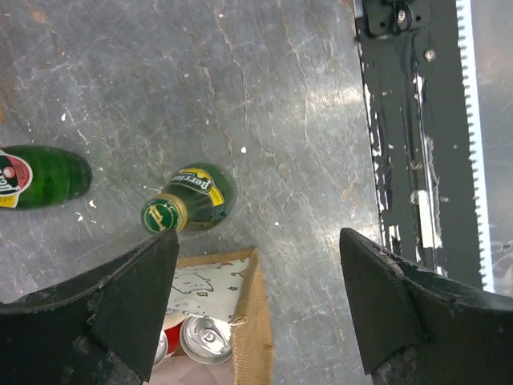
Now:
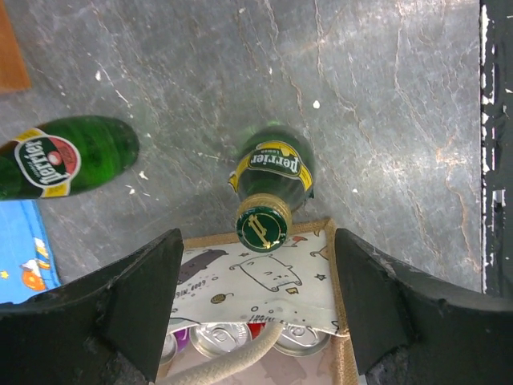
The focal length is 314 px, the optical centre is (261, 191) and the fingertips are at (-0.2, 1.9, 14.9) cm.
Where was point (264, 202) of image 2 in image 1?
[164, 197]
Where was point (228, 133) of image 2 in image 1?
[169, 170]
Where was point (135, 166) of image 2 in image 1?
[86, 195]
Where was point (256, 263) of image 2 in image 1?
[179, 277]
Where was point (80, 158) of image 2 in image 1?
[32, 176]
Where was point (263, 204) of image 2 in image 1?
[163, 198]
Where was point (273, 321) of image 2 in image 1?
[177, 311]
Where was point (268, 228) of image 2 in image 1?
[164, 215]
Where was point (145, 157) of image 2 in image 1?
[96, 188]
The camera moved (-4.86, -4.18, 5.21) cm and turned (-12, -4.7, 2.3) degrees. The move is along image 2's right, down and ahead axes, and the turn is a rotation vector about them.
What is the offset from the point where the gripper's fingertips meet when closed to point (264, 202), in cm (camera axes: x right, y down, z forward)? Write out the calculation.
In image 1: (164, 197)
Lens distortion: small
With the camera's turn undone = (164, 197) rotated by (12, 4.7, -2.3) degrees = (189, 134)
Parallax in x = 189 - 264 = -75 px
Pixels from centre = 189 - 261 = -72 px
Depth = (focal length * move right - pixels from centre * move ahead) / parallax = (314 * (-4.86) - (-72) * 5.21) / (-75) = (-1526.04 - (-375.12)) / (-75) = -1150.92 / (-75) = 15.3 cm
Right of the camera = (x - centre x) * depth / focal length = (264 - 261) * 15.3 / 314 = 0.1 cm
Down from the camera = (y - centre y) * depth / focal length = (202 - 191) * 15.3 / 314 = 0.5 cm
Offset = (right, down, depth) - fingertips = (0.1, 0.5, 15.3) - (-0.2, 1.9, 14.9) = (0.3, -1.4, 0.4) cm
Would the fingertips close on that exact spot? maybe
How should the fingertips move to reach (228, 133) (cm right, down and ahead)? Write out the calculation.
In image 1: (169, 170)
Lens distortion: small
With the camera's turn undone = (169, 170) rotated by (12, 4.7, -2.3) degrees = (192, 106)
Parallax in x = 192 - 228 = -36 px
Pixels from centre = 192 - 261 = -69 px
Depth = (focal length * move right - pixels from centre * move ahead) / parallax = (314 * (-4.86) - (-69) * 5.21) / (-36) = (-1526.04 - (-359.49)) / (-36) = -1166.55 / (-36) = 32.4 cm
Right of the camera = (x - centre x) * depth / focal length = (228 - 261) * 32.4 / 314 = -3.4 cm
Down from the camera = (y - centre y) * depth / focal length = (133 - 191) * 32.4 / 314 = -6.0 cm
Offset = (right, down, depth) - fingertips = (-3.4, -6.0, 32.4) - (-0.2, 1.9, 14.9) = (-3.2, -7.9, 17.5) cm
Would the fingertips close on that exact spot? no
